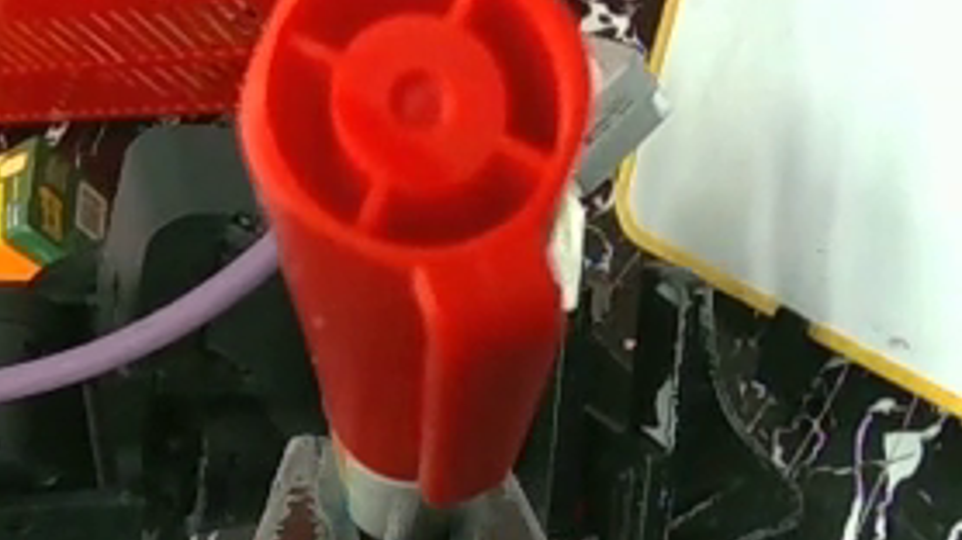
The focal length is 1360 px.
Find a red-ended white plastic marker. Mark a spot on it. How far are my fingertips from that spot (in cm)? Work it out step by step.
Where the fingertips would meet: pixel (412, 486), depth: about 14.9 cm
Red-ended white plastic marker: pixel (420, 84), depth: about 6.7 cm
Ahead = object depth - fingertip depth = 6.7 - 14.9 = -8.2 cm
Right of the fingertips: about 0.1 cm
Down from the fingertips: about -3.0 cm
Distance = sqrt(ahead^2 + right^2 + down^2) = sqrt((-8.2)^2 + 0.1^2 + (-3.0)^2) = 8.7 cm
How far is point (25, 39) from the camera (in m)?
0.740
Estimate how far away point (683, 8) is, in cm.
52.5
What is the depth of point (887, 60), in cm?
44.4
